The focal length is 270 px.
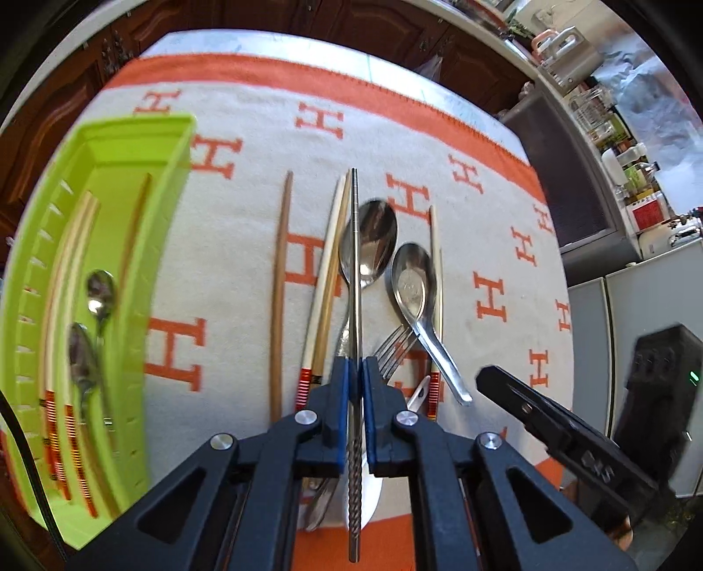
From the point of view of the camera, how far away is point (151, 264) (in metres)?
0.130

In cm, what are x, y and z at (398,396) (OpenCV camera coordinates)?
(1.8, 3.7, 9.4)

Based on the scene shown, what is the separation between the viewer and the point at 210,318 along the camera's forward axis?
0.486 ft

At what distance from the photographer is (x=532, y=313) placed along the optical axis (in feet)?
0.844

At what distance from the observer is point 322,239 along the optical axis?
0.610ft

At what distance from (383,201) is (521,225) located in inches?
9.01

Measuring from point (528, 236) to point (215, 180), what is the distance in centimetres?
35.5

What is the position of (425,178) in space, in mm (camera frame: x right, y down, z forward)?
(74, -117, 240)

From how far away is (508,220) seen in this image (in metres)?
0.280

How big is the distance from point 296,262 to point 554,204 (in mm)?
777

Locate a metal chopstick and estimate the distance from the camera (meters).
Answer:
(354,281), 0.164 meters

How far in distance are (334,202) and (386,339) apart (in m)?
0.109

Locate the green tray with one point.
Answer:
(132,145)

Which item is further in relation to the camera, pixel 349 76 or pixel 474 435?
pixel 349 76

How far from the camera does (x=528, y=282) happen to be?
26.7 cm

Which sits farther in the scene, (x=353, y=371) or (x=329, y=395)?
(x=353, y=371)

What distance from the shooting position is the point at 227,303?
0.154 meters

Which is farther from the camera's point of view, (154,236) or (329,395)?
(154,236)

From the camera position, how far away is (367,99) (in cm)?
24.6
